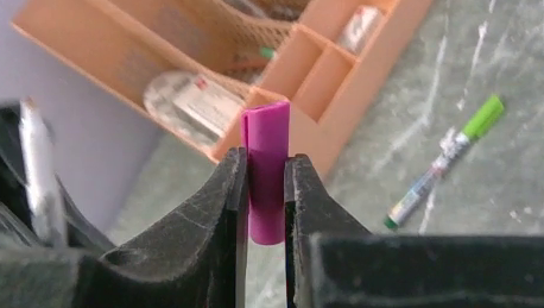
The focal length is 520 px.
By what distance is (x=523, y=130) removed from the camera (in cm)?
39.6

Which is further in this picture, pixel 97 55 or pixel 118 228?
pixel 118 228

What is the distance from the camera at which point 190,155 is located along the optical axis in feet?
2.403

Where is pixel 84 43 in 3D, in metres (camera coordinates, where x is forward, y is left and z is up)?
(0.661, 0.240, 0.143)

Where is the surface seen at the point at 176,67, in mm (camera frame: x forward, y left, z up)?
(719, 133, 122)

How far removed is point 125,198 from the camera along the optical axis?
80.3 cm

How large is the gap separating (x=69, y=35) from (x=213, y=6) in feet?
0.604

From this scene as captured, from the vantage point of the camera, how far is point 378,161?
485 millimetres

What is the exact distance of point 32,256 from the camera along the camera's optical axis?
1.43 inches

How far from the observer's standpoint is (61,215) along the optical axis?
0.194 meters

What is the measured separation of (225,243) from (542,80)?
391 millimetres

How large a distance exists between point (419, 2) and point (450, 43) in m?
0.067

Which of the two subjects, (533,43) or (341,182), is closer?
(533,43)

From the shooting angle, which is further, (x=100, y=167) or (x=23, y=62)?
(x=100, y=167)

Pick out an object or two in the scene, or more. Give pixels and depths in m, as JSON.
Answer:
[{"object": "magenta-purple pen cap", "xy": [265, 132], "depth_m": 0.144}, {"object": "green cap", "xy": [484, 117], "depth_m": 0.416}]

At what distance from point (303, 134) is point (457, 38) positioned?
17.9 cm

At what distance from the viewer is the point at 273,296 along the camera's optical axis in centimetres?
49.3

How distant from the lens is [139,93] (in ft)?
2.315
